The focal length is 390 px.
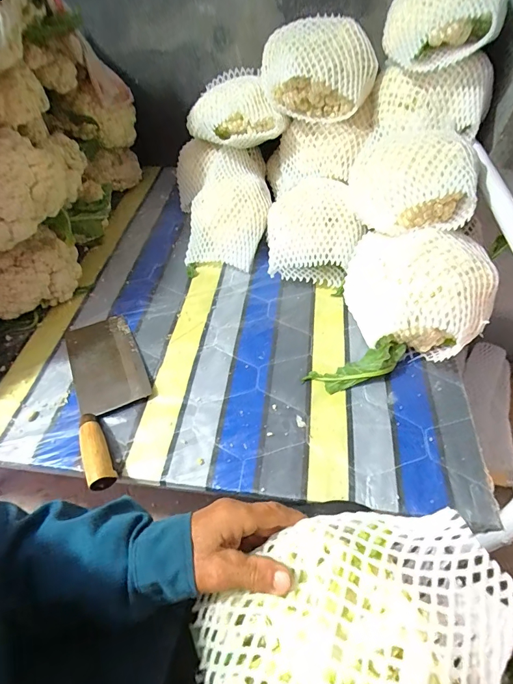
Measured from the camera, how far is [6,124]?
52.9cm

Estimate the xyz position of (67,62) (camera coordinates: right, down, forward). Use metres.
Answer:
(-0.289, -0.427, 0.582)

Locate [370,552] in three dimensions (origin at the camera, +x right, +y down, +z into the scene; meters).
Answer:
(0.092, 0.168, 0.316)

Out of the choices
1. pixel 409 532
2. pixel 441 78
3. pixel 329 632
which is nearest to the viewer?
pixel 329 632

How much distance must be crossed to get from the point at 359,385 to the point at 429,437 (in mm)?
110

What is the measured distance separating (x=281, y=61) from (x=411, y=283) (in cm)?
41.3

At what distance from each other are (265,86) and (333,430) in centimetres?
56.4

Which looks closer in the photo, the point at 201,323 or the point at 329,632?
the point at 329,632

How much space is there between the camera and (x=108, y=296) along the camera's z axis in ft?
2.174

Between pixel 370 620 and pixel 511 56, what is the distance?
2.589 ft

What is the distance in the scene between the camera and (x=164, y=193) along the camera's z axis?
0.863 metres

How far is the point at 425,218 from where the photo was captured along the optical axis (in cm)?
55.4

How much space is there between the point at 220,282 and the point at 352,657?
54.5cm

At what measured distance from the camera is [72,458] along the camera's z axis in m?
0.492

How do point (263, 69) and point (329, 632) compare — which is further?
point (263, 69)

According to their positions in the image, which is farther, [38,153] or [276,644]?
[38,153]

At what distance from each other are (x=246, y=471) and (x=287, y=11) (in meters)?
0.799

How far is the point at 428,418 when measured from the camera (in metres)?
0.523

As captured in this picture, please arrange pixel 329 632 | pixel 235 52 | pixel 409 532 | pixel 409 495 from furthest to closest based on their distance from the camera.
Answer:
1. pixel 235 52
2. pixel 409 495
3. pixel 409 532
4. pixel 329 632

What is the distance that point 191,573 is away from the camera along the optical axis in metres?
0.308

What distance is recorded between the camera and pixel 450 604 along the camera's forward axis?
28.3cm

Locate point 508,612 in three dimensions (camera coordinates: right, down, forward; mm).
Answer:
(179, 192, 283)

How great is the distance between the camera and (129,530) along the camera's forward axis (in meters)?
0.331
